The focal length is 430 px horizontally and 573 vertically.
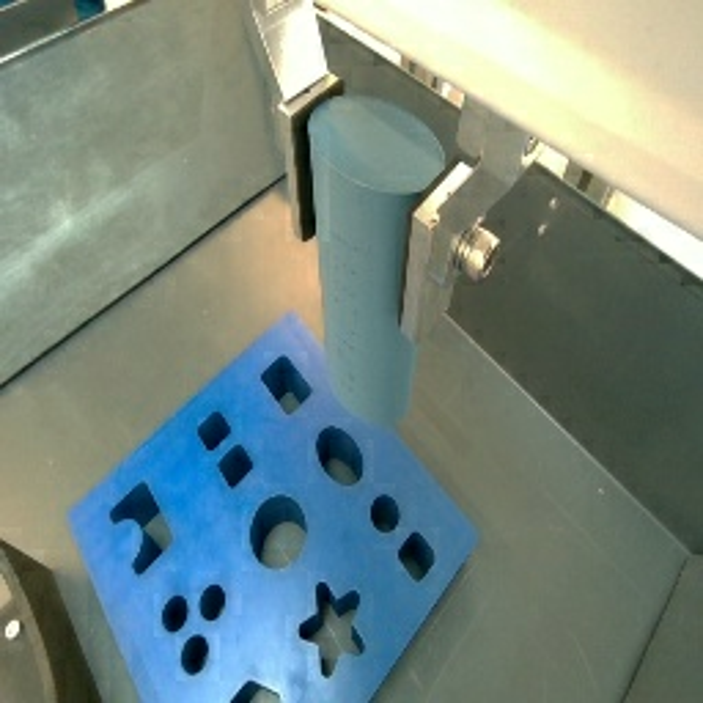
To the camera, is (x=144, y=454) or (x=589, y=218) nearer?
(x=589, y=218)

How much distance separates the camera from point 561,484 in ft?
1.302

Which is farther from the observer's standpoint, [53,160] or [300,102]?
[53,160]

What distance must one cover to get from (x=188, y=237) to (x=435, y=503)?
383 mm

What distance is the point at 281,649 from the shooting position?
29.4cm

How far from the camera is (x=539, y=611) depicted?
35.0cm

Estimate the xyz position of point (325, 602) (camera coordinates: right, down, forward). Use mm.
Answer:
(-15, 153, 347)

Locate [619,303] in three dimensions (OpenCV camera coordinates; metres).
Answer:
(0.212, -0.028, 0.327)

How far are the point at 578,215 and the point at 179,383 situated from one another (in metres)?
0.384

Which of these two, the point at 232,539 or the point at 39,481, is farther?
the point at 39,481

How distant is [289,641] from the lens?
0.297 m

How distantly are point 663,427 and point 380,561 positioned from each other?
24.3 centimetres

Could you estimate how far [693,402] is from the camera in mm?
317

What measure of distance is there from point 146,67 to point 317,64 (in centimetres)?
41.7

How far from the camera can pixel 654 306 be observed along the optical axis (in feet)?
1.012

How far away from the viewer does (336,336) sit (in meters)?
0.158

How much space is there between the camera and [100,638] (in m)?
0.341

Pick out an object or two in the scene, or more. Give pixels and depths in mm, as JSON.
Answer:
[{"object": "peg", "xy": [363, 278], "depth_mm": 133}]
